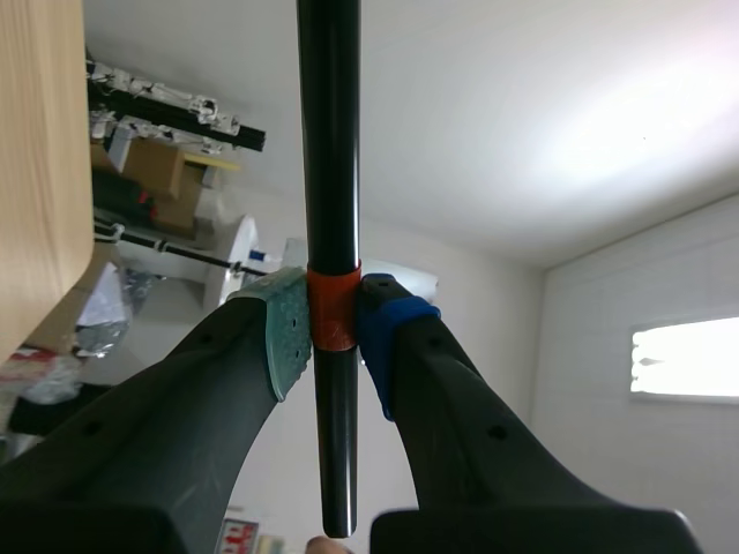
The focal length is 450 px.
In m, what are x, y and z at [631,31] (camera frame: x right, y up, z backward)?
(0.662, 0.633, -1.161)

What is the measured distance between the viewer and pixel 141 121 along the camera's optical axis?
1.679 metres

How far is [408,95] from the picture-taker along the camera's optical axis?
1.555 m

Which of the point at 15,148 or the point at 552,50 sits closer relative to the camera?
the point at 15,148

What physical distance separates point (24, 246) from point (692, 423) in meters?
2.184

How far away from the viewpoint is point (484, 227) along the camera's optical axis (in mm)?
2513

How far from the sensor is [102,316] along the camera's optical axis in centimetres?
185.7

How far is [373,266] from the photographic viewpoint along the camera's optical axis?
269.3 centimetres

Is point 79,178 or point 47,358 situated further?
point 47,358

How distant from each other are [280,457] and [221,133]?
67.88 inches

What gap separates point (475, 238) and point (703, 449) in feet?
4.857

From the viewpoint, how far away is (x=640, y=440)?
6.559 ft

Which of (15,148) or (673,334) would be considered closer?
(15,148)

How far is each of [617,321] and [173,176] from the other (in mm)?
2287

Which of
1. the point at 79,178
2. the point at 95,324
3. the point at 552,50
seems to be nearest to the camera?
the point at 79,178

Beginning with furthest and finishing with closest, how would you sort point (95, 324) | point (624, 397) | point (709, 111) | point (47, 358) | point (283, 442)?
point (283, 442) → point (624, 397) → point (95, 324) → point (47, 358) → point (709, 111)

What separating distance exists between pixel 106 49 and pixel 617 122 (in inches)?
69.98

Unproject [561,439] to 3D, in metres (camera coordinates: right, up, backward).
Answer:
(1.034, -0.922, -2.509)

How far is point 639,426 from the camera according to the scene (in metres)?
2.023

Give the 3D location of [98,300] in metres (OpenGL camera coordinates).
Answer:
(-1.113, -0.105, -1.790)

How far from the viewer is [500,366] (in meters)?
2.859

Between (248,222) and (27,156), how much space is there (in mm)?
1831

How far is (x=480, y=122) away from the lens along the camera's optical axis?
5.354 ft
